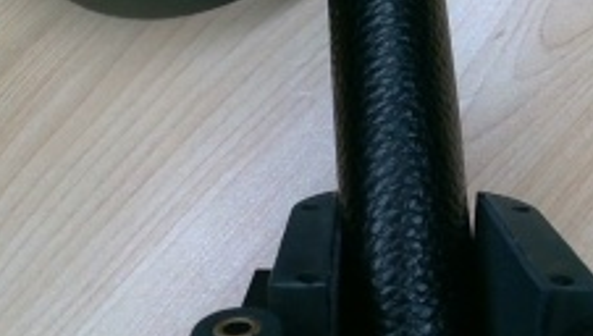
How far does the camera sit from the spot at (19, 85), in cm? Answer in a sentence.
Along the camera's viewing axis, the spot at (19, 85) is 22.8 centimetres out.

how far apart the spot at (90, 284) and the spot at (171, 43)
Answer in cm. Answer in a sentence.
The estimated distance from the spot at (171, 43) to the spot at (90, 284) is 9.2 centimetres.

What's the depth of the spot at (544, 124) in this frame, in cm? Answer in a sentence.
Seen from the camera, the spot at (544, 124) lies at a depth of 17.7 centimetres.

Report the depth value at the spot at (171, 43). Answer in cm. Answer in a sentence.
The spot at (171, 43) appears at a camera distance of 22.0 centimetres.

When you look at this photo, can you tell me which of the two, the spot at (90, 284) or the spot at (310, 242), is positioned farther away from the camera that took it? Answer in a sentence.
Seen from the camera, of the spot at (90, 284) and the spot at (310, 242) the further one is the spot at (90, 284).

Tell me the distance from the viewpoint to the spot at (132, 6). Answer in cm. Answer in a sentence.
The estimated depth of the spot at (132, 6) from the camera is 22.0 centimetres.

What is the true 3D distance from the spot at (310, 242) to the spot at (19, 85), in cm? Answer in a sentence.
Taking depth into account, the spot at (310, 242) and the spot at (19, 85) are 18.1 centimetres apart.

